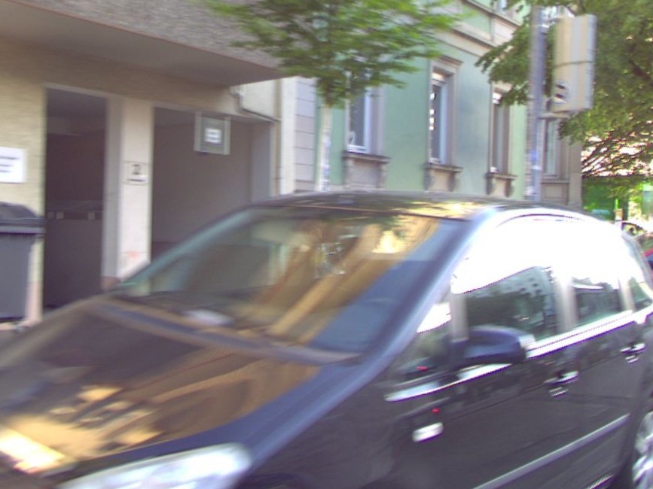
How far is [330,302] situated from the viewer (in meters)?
4.37

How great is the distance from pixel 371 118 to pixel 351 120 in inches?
44.5

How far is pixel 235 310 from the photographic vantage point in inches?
160

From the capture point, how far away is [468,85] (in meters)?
18.7

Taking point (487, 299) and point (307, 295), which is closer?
point (487, 299)

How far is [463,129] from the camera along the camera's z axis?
729 inches

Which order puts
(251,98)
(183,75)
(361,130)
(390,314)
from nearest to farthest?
(390,314) → (183,75) → (251,98) → (361,130)

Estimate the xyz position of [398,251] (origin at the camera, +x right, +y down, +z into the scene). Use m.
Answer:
(0.30, 0.03, 3.40)

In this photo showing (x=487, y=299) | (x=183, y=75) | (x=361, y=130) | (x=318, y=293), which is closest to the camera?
(x=487, y=299)

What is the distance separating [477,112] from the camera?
19.1 meters

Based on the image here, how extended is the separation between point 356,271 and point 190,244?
39.6 inches

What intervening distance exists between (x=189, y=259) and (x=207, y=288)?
13.2 inches

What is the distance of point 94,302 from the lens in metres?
3.01

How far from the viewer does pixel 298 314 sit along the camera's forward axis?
14.2 feet

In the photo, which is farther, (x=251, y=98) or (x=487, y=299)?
(x=251, y=98)

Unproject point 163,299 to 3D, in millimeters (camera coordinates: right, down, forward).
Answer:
(-676, 223, 3059)

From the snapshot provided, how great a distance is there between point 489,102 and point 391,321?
15.6 metres

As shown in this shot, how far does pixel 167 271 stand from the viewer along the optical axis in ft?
11.7

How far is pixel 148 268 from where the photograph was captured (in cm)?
340

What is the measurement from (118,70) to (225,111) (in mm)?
2404

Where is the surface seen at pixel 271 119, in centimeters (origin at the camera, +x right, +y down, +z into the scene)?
(-91, -199, 1244)

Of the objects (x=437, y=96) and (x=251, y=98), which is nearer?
(x=251, y=98)

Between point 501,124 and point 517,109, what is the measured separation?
0.61 m
